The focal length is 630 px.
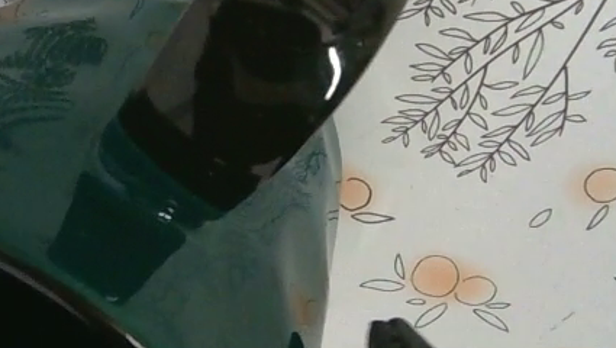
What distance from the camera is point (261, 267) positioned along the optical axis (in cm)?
7.9

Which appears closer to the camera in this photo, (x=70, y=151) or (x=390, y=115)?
(x=70, y=151)

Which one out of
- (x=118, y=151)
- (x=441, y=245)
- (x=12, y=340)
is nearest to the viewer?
(x=118, y=151)

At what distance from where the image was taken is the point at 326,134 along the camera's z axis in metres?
0.135

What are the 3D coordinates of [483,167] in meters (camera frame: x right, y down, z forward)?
(0.037, -0.002, 0.137)

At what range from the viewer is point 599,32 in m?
0.118

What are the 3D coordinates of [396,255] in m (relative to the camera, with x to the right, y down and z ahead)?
(0.021, 0.019, 0.154)

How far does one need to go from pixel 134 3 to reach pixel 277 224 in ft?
0.170

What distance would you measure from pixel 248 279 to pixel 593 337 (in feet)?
0.372

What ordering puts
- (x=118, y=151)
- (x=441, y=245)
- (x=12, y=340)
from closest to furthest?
(x=118, y=151) → (x=12, y=340) → (x=441, y=245)

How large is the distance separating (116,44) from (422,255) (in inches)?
3.60

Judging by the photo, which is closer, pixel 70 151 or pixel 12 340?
pixel 70 151

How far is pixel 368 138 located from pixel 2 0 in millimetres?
87

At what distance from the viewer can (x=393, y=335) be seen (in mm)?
85

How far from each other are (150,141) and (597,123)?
0.098 meters

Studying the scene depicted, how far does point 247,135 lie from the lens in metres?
0.060

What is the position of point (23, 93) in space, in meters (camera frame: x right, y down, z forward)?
(-0.034, -0.009, 0.071)

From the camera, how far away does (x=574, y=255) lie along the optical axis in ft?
0.478

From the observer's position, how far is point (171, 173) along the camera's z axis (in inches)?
2.52

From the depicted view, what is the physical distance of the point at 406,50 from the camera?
0.125 metres

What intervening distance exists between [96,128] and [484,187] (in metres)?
0.094

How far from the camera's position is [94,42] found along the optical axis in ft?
0.293
